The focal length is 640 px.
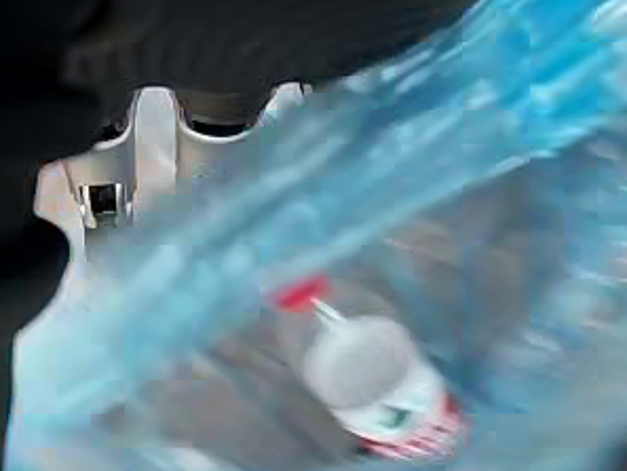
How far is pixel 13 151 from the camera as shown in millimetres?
58

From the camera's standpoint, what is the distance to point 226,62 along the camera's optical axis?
0.254 feet

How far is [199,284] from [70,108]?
2.64 inches

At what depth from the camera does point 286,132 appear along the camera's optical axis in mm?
120

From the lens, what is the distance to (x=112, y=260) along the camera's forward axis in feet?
0.44

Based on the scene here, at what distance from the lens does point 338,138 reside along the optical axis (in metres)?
0.12

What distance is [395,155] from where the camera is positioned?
4.85 inches

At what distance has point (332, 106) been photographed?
12.3cm

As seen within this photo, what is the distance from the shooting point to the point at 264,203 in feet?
0.41

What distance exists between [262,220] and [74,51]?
2.64 inches

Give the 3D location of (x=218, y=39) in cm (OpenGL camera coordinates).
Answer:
(-1.1, 2.2, -7.3)

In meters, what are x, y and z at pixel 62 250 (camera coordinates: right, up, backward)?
(-0.029, -0.002, -0.070)

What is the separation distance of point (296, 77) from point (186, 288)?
0.174ft

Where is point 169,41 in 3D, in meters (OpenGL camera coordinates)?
(-0.015, 0.021, -0.069)

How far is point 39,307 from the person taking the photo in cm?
6.6

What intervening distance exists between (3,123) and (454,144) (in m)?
0.09
